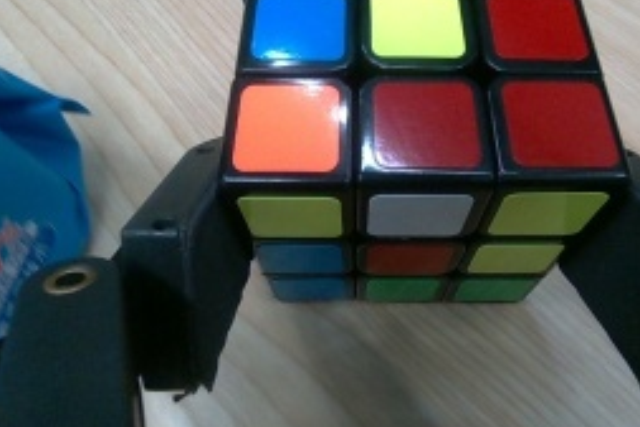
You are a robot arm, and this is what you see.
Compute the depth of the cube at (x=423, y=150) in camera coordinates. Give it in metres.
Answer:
The depth is 0.07 m.
